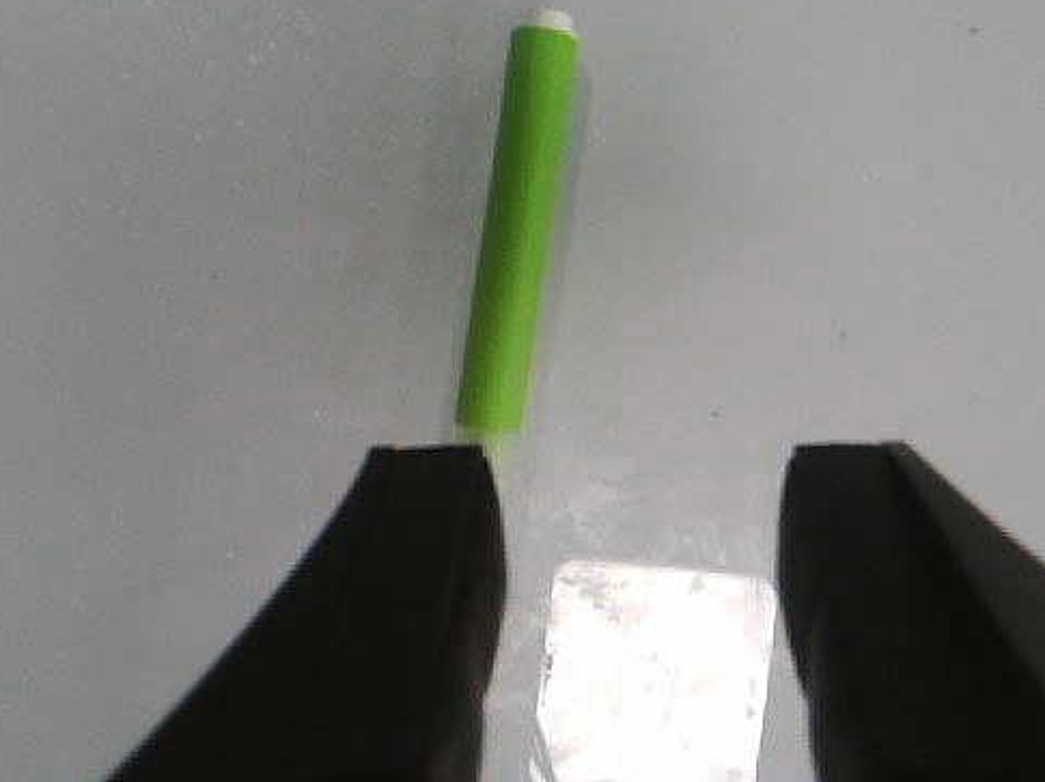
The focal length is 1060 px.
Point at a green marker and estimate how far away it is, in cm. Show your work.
Position in the image: (539, 89)
Edges: (483, 224), (551, 235)
Apparent size = √((551 − 483)² + (235 − 224)²) = 69 px
True size ≈ 1.6 cm
Depth = focal length × true size ÷ apparent size = 1060 × 1.6 ÷ 69 = 24.6 cm
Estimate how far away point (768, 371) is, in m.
0.257
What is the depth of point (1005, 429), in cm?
26.3
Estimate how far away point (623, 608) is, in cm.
25.1
